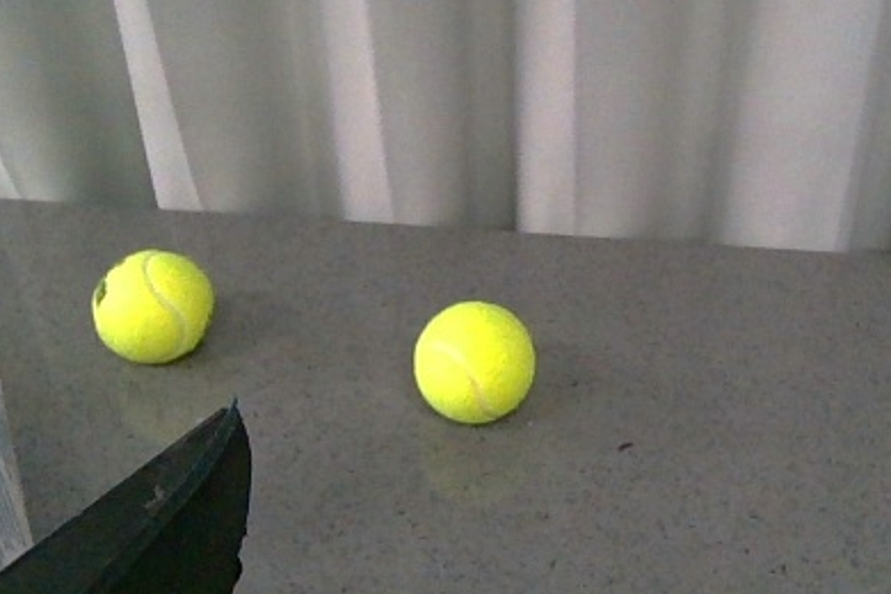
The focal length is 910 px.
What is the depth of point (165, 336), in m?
0.54
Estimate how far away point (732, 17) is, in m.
0.64
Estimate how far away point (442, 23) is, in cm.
65.2
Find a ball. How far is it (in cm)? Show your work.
Location: (156, 295)
Opposite edges: (111, 349), (195, 265)
Size in pixels = sqrt((195 - 111)^2 + (349 - 265)^2) = 119 px
Real size ≈ 6.9 cm
Distance from the camera = focal length * real size / size in pixels = 910 * 6.9 / 119 = 52.8 cm
